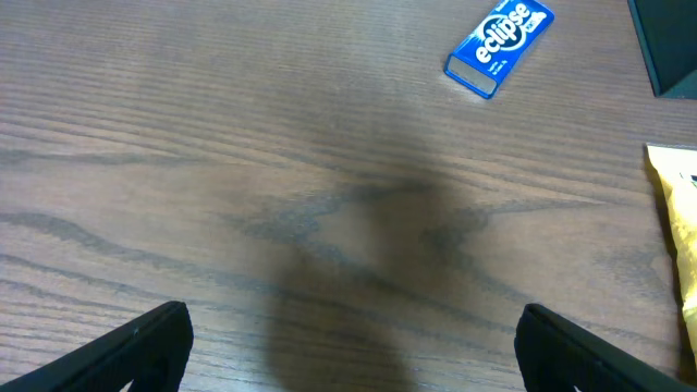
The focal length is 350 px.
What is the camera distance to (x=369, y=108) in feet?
0.78

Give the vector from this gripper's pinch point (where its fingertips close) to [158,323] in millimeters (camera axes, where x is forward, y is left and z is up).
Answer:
(-13, 45, 4)

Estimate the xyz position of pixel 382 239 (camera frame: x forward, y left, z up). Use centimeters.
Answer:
(20.6, -1.8, -2.4)

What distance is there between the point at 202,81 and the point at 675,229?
12.14 inches

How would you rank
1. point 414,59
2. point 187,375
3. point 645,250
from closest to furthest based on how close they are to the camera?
point 187,375 → point 645,250 → point 414,59

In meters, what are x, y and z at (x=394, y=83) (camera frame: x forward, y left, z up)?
(0.246, -0.030, 0.079)

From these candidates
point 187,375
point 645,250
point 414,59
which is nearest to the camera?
point 187,375

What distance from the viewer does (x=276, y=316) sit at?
191 mm

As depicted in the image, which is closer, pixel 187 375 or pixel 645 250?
pixel 187 375

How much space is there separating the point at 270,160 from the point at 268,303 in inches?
3.43

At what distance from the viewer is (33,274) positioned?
198 mm

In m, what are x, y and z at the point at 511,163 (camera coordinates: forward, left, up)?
(0.223, -0.101, 0.021)

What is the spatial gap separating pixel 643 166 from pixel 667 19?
0.10m

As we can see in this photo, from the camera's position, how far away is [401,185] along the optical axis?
21.8cm

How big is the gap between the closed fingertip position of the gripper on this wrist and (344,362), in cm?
10.1

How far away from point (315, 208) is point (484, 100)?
0.448 feet

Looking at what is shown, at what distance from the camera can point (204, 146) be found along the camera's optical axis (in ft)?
0.75

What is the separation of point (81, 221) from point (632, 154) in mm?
346

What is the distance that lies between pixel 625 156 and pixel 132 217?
310 millimetres

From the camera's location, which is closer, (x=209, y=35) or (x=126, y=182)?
(x=126, y=182)

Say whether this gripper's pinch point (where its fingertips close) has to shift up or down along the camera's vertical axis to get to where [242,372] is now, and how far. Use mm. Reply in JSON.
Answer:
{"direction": "down", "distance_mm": 57}

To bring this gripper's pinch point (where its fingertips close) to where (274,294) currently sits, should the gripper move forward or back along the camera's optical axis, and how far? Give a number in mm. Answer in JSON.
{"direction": "forward", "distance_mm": 99}

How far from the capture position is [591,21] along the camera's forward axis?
0.27 metres

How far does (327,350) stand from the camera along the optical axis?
18.4cm

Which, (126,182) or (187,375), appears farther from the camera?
(126,182)

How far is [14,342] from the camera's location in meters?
0.19

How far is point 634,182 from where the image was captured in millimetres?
218
